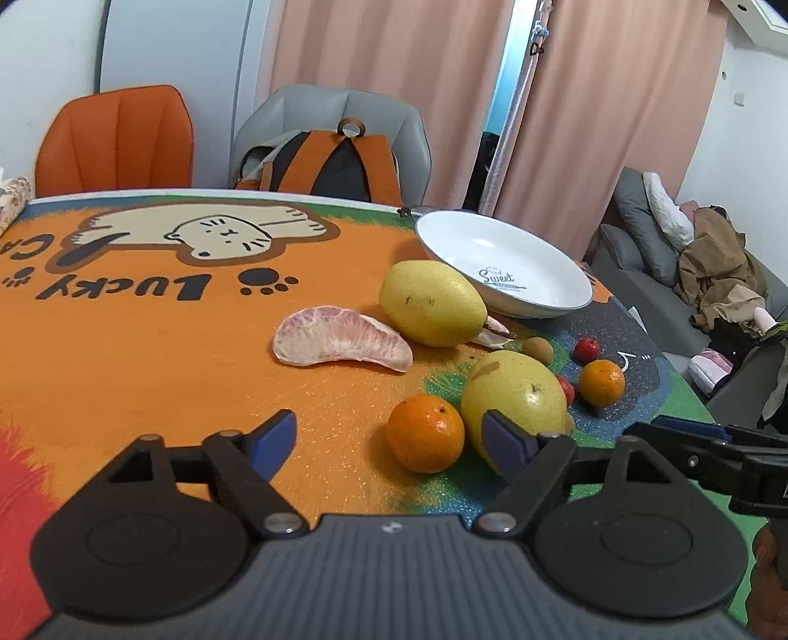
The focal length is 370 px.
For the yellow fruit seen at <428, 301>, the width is 0.08 m.
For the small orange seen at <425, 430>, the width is 0.04 m.
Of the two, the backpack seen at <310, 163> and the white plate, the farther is the backpack.
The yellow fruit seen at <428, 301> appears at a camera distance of 0.25 m.
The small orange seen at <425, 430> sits 0.18 m from the camera.
